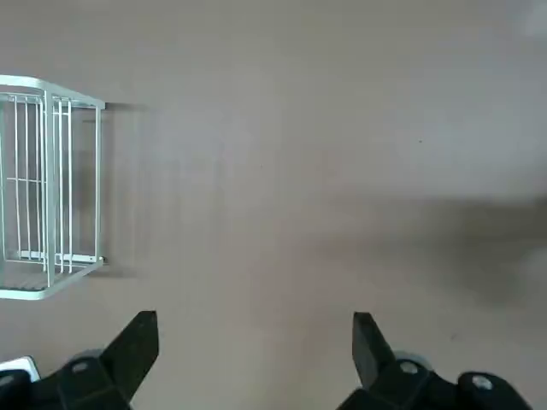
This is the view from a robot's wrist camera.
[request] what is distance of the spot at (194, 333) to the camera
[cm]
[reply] About 67.3 centimeters
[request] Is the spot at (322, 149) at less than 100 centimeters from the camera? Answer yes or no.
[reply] Yes
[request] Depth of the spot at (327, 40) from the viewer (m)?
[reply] About 0.597 meters
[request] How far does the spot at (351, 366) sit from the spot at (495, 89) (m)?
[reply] About 0.600 meters
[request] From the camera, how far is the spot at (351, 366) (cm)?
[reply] About 67.5 centimeters
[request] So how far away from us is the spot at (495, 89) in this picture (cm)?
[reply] About 60.1 centimeters
